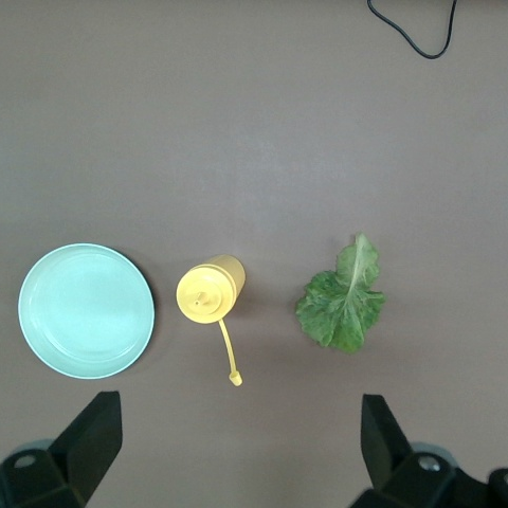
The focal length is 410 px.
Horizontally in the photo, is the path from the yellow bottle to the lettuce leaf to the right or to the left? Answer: right
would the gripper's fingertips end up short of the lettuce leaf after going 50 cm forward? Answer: no
